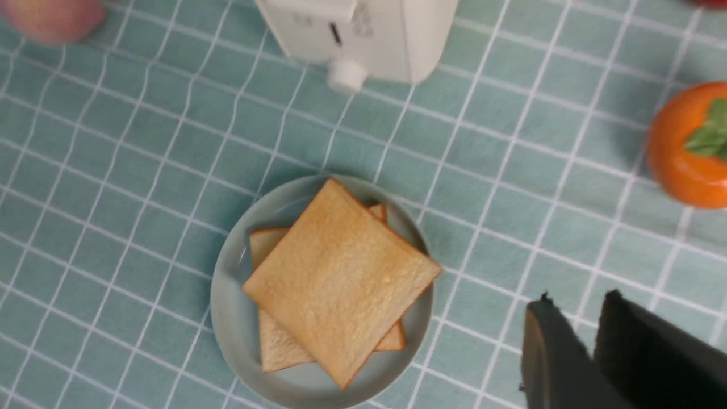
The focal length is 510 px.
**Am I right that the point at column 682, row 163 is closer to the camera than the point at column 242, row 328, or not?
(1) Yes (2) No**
1

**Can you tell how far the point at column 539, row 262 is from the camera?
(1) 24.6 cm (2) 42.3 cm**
2

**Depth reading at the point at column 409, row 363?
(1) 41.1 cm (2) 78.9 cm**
1

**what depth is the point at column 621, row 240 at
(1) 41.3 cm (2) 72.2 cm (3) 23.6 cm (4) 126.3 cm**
1

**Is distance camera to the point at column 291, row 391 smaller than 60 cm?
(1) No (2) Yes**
2

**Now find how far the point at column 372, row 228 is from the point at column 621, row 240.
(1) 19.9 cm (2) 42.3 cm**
1

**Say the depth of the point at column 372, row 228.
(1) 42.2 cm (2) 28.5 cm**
1

